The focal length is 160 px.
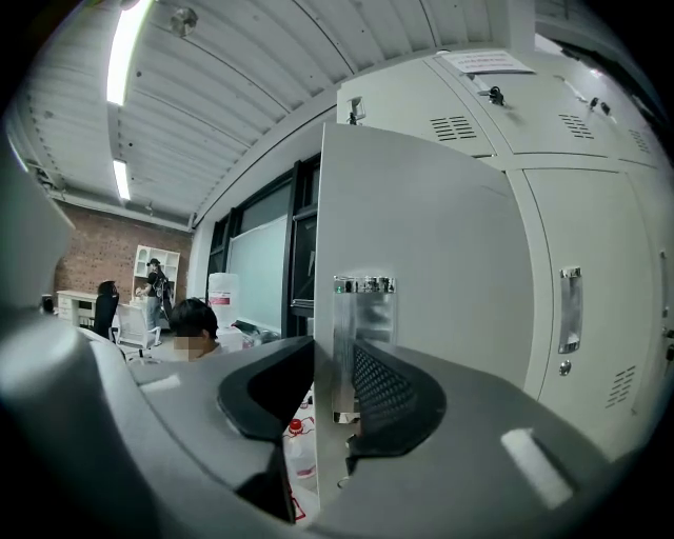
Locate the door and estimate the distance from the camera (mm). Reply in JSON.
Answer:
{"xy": [421, 233], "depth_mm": 111}

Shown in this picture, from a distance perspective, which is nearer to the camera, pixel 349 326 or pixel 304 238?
pixel 349 326

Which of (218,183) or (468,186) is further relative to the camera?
(218,183)

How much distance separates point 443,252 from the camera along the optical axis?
11.0 centimetres

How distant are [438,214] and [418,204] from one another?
1.9 centimetres

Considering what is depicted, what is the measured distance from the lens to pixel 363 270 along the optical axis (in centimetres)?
10.6

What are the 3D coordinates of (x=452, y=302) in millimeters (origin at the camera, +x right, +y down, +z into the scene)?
(90, 29, 106)

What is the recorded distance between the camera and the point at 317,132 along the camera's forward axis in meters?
1.188

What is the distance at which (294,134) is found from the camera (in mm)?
1245

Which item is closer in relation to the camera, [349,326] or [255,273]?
[349,326]

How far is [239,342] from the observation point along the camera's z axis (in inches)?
45.41

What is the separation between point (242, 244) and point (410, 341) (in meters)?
2.504

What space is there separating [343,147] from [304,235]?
137.7 cm

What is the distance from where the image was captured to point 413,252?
10.9cm

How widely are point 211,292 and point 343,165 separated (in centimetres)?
146.2

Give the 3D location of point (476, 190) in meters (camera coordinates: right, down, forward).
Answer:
(0.139, -0.076, 0.119)

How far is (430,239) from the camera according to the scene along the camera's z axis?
111mm

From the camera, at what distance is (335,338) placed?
0.326ft
